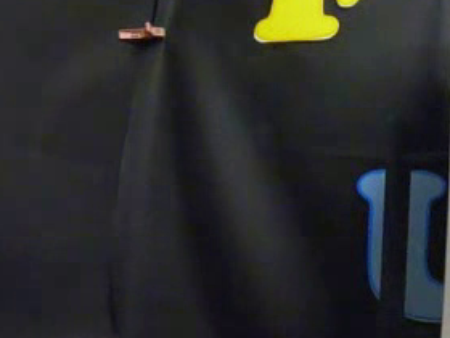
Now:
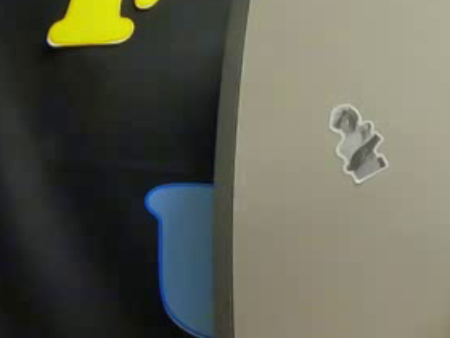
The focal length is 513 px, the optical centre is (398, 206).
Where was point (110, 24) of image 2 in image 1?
[315, 22]
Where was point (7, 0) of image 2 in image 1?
[207, 0]
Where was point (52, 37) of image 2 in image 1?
[258, 34]
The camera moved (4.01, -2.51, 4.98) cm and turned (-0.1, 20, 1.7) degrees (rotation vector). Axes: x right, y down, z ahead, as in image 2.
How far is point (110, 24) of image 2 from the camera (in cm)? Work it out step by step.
In image 1: (315, 22)
Lens distortion: too large to triangulate
Estimated depth ≈ 85.8 cm
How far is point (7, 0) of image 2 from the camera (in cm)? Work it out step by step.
In image 1: (207, 0)
Lens distortion: too large to triangulate
Estimated depth ≈ 77.7 cm
